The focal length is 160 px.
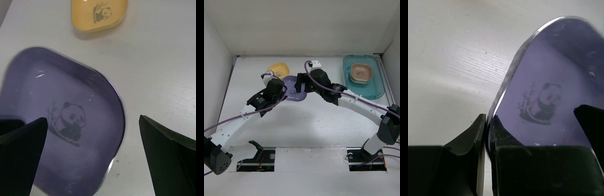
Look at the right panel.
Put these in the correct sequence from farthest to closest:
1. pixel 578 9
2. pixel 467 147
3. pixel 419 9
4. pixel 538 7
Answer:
pixel 578 9
pixel 538 7
pixel 419 9
pixel 467 147

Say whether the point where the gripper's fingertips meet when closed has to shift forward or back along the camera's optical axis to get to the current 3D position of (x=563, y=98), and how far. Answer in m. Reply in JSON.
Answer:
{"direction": "forward", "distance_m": 0.031}

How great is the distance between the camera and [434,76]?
290 millimetres

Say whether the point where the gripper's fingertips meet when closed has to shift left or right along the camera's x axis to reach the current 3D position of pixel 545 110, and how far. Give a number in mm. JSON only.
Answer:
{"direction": "right", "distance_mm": 59}

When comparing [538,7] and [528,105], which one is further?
[538,7]

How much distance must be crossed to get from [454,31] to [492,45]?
0.080 metres

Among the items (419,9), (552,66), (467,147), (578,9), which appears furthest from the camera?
(578,9)

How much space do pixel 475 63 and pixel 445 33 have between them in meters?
0.080

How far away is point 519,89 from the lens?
0.500 feet

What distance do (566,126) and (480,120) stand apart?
0.385 feet

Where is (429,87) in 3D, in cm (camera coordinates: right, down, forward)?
(-14.2, -1.9, 28.7)

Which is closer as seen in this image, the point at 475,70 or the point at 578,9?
the point at 475,70

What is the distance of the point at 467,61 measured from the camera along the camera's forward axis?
316 millimetres

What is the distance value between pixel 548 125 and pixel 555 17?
1.090 feet

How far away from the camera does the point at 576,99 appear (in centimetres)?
18.5

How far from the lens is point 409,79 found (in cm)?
27.2

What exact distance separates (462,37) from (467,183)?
30.2 cm

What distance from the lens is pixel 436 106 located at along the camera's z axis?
0.293 m

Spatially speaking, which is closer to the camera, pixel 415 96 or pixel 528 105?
pixel 528 105

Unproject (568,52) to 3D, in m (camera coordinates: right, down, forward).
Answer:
(0.060, -0.043, 0.158)

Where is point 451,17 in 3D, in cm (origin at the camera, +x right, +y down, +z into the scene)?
(-10.5, -15.5, 30.1)

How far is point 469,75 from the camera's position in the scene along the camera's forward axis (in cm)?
31.8

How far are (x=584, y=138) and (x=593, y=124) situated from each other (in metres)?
0.065

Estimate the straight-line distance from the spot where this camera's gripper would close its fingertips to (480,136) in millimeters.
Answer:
58

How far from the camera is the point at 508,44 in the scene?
354 mm

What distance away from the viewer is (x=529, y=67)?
0.147 m

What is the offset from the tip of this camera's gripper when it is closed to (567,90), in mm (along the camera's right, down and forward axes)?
(82, -26, 28)
